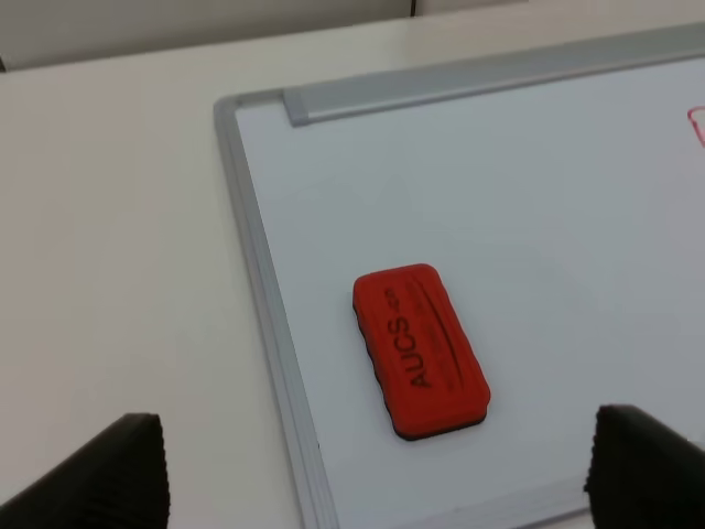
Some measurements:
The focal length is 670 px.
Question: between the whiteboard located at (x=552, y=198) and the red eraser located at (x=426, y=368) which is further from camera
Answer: whiteboard

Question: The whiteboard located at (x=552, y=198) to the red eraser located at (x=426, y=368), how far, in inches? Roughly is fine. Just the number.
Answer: 7

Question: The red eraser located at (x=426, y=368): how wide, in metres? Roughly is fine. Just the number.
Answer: 0.06

